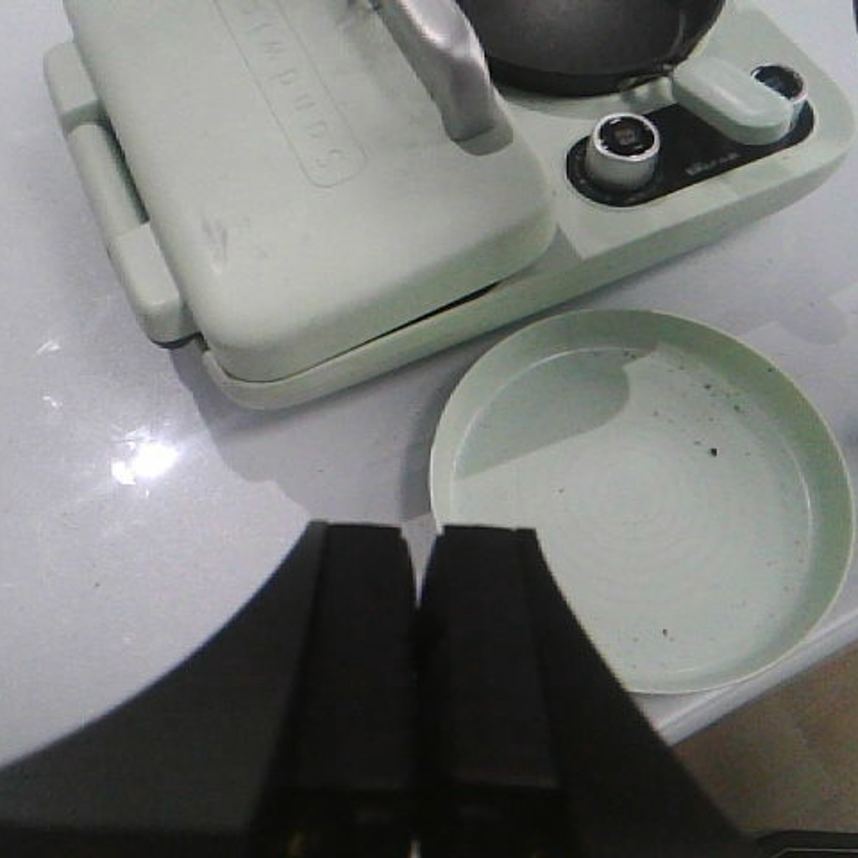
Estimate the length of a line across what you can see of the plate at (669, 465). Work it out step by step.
True size ≈ 18.2 cm
Edges: (494, 347), (814, 624)
Apparent size = √((814 - 494)² + (624 - 347)²) = 423 px
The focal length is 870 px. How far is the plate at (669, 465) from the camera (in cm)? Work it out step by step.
Depth = focal length × true size / apparent size = 870 × 18.2 / 423 = 37.4 cm
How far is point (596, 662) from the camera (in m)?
0.086
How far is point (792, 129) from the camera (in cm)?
44.0
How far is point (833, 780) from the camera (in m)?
1.053
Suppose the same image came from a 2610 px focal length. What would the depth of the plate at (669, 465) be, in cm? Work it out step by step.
Depth = focal length × true size / apparent size = 2610 × 18.2 / 423 = 112.3 cm
